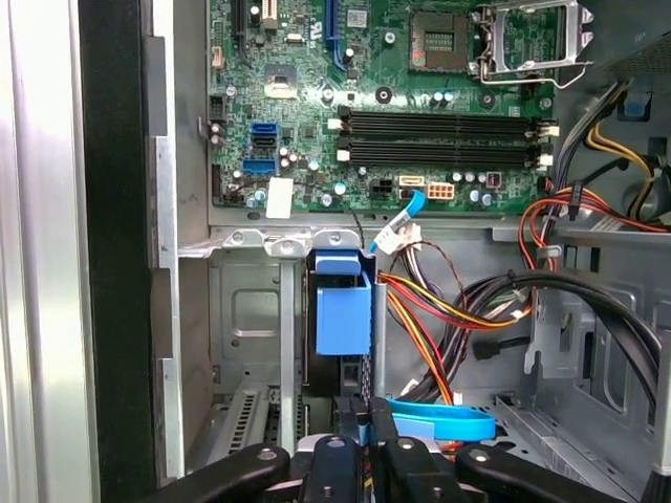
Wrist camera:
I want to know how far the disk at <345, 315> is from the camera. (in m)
0.158 meters.
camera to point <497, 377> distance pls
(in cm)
About 33.1 centimeters from the camera.
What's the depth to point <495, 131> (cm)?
Its depth is about 29.1 centimeters.
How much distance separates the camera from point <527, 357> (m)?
Looks like 0.270 meters.
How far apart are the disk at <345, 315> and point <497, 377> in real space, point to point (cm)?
The distance is about 22.7 centimeters.
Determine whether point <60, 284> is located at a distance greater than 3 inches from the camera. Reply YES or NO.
YES.
